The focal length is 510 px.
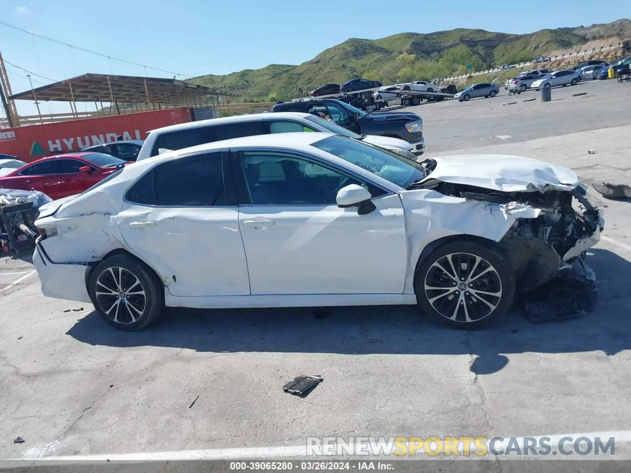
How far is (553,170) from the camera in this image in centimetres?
474

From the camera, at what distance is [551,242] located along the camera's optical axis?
14.6ft

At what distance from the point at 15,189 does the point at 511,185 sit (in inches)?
491

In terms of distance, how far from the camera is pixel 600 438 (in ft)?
9.68

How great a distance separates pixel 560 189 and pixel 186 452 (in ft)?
11.7

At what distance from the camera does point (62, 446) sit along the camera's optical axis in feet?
11.7

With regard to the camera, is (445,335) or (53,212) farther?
(53,212)

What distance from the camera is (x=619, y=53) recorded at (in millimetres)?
71125

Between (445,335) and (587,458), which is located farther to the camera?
(445,335)

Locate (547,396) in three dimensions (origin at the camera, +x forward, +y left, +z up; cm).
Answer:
(338, -153, -105)

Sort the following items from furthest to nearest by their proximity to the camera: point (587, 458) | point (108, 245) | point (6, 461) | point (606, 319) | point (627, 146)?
point (627, 146) → point (108, 245) → point (606, 319) → point (6, 461) → point (587, 458)

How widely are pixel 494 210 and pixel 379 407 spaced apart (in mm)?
1808

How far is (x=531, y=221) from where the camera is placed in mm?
4352

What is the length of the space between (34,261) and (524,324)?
4.81 meters

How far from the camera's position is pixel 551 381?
139 inches

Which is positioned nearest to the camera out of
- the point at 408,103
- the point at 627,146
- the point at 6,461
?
the point at 6,461

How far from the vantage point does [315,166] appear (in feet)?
15.0

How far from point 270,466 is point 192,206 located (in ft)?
8.35

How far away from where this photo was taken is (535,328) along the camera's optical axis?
14.0ft

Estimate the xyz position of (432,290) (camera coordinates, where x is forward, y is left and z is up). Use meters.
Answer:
(4.32, -0.98, -0.46)

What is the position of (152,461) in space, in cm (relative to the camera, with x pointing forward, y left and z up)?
(328, 104, -144)

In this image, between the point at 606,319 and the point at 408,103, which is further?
the point at 408,103

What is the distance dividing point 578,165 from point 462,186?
7.26 meters
